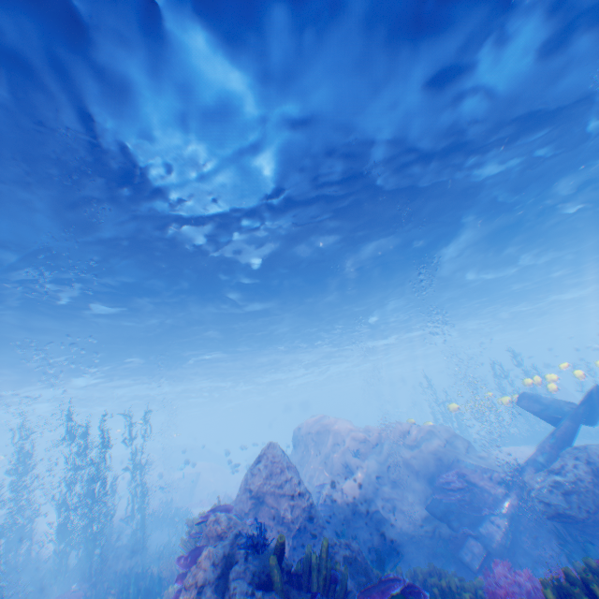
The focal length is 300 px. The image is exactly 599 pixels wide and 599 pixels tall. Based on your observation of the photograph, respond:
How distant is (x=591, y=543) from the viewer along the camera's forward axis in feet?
26.8

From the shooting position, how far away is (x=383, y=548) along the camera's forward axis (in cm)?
1204

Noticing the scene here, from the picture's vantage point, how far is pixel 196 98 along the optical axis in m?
7.26

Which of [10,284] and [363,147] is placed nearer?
[363,147]

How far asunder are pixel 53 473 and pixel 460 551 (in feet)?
161

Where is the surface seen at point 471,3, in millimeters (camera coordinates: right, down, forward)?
(3770, -6502, 6574)

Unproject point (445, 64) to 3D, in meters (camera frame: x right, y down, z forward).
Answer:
(3.75, -6.03, 7.67)

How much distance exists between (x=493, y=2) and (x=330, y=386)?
7017 centimetres

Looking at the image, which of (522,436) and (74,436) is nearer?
(74,436)

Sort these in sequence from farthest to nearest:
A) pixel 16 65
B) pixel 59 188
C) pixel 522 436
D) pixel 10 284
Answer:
pixel 522 436 → pixel 10 284 → pixel 59 188 → pixel 16 65

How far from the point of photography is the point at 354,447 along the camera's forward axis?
17109mm

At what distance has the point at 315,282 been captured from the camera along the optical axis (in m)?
17.9

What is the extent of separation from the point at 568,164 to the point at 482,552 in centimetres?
1495

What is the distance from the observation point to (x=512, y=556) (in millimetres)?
9680

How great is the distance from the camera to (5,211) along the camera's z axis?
9.11 metres

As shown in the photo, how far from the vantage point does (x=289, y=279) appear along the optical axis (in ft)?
55.4

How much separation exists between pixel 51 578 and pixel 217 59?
817 inches

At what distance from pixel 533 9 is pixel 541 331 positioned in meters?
65.2

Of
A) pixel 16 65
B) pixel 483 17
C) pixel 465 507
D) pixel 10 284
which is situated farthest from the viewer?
pixel 10 284

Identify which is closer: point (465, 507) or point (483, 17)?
point (483, 17)

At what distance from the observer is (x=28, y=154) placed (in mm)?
7703

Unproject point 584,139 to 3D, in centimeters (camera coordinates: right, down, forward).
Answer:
(1067, -597, 1121)

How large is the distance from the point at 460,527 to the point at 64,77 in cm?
1764
